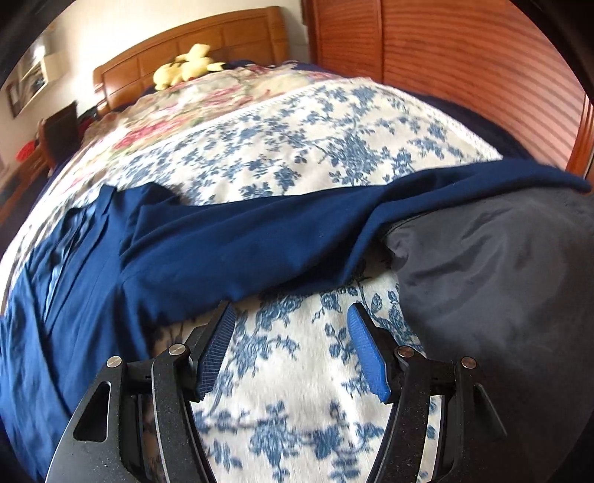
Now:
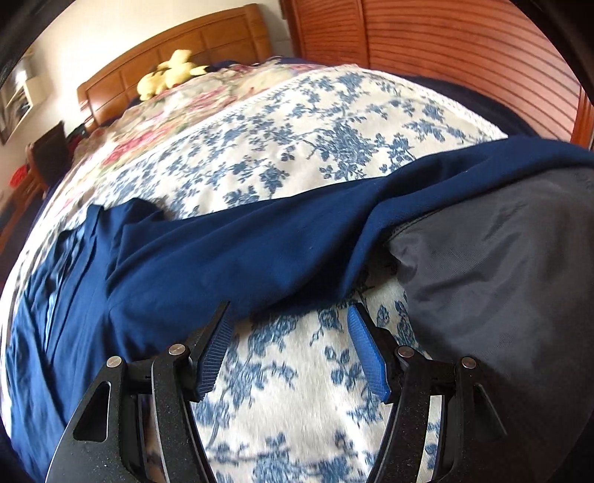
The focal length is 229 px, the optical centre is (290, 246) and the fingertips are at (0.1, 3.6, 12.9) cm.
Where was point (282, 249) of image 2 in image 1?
[295, 237]
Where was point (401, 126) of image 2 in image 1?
[406, 142]
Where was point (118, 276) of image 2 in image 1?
[135, 251]
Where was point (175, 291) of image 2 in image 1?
[194, 265]
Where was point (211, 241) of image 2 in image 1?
[230, 225]
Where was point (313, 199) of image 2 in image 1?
[322, 199]
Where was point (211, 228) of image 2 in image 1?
[229, 215]
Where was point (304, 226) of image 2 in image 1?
[315, 219]
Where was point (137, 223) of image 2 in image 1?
[155, 204]
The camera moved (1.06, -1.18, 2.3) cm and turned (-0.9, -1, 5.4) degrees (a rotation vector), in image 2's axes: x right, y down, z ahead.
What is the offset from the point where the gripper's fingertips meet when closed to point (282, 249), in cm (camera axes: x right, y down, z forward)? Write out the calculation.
Match in image 1: (295, 237)
Lens distortion: small
With the camera's turn undone = (295, 237) rotated by (0.9, 1, -5.4) degrees = (298, 233)
Parallax in x = 298 - 282 = 16 px
Pixels from centre = 298 - 290 = 8 px
Depth = (focal length · move right - pixels from centre · move ahead) / parallax = (229 · 1.06 - 8 · 2.3) / 16 = (242.74 - 18.4) / 16 = 224.34 / 16 = 14.0 cm
Right of the camera = (x - centre x) · depth / focal length = (282 - 290) · 14.0 / 229 = -0.5 cm
Down from the camera = (y - centre y) · depth / focal length = (249 - 246) · 14.0 / 229 = 0.2 cm
Offset = (right, down, depth) - fingertips = (-0.5, 0.2, 14.0) - (0.1, 3.6, 12.9) = (-0.6, -3.4, 1.1) cm
Between the fingers? no
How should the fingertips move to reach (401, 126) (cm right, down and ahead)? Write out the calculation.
Match in image 1: (406, 142)
Lens distortion: too large to triangulate
Estimated depth ≈ 22.5 cm
Right of the camera ≈ 13.4 cm
Down from the camera ≈ -14.4 cm
Offset = (right, down, depth) - fingertips = (13.4, -14.4, 22.5) - (0.1, 3.6, 12.9) = (13.3, -18.0, 9.6) cm
Between the fingers? no
